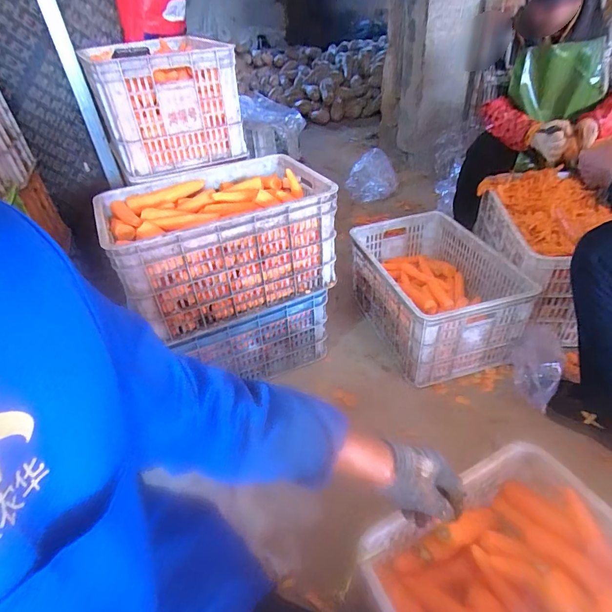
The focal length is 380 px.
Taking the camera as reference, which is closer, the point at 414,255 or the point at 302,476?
the point at 302,476

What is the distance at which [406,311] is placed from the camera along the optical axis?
1024 millimetres

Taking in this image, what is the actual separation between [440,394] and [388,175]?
1375 mm

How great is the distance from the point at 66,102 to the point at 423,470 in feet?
5.69

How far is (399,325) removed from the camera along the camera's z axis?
108.6 cm

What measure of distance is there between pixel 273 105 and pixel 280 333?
6.292 ft

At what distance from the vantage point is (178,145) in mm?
1071

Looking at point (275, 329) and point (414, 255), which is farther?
point (414, 255)

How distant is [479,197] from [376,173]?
0.75 meters

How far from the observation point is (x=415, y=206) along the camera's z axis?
79.15 inches

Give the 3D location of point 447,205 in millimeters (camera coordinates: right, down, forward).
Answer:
(676, -481, 1822)

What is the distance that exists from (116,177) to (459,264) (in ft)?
4.27

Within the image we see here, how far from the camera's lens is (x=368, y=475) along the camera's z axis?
17.95 inches

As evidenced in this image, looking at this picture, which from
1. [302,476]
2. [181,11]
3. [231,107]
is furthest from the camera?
[181,11]

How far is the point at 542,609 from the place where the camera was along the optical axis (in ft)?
1.63

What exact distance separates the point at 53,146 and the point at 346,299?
1298 millimetres

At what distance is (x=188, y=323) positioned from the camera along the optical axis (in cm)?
90.4

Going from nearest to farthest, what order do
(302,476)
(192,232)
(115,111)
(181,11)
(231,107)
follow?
(302,476), (192,232), (115,111), (231,107), (181,11)

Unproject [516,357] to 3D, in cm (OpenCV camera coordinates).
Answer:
(61.3, 15.0, 111.1)

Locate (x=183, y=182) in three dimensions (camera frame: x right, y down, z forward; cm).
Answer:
(-34.5, -34.8, 107.3)

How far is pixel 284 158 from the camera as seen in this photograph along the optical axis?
1.10 metres

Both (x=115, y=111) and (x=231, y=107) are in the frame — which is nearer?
(x=115, y=111)

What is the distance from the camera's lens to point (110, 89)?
0.95 m
